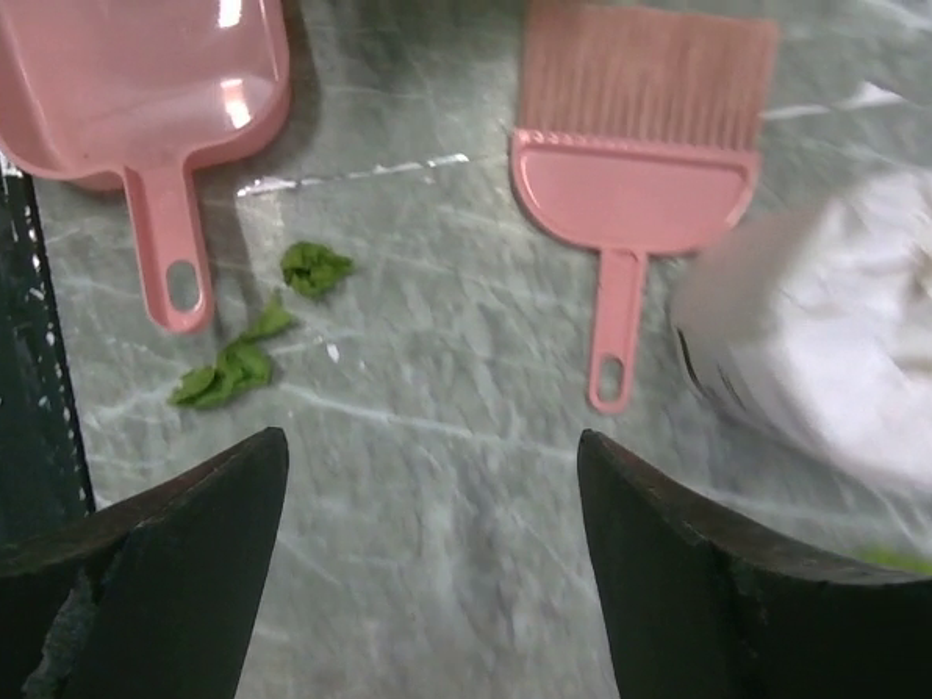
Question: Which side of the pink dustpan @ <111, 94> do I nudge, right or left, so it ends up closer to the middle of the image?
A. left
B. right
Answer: A. left

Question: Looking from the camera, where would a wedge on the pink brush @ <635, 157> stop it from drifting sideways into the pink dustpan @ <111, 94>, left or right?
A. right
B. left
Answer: B. left

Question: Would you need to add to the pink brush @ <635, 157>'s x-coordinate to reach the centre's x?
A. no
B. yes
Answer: A. no

